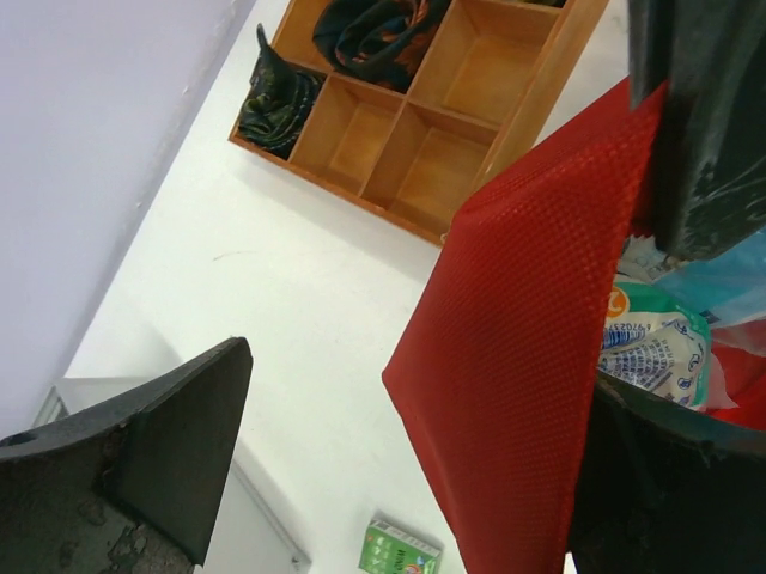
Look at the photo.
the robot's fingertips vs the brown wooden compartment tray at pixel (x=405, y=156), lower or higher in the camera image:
lower
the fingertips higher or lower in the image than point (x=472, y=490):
higher
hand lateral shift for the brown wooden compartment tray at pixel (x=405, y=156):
1.6 cm to the right
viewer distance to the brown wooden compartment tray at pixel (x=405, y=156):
37.7 cm
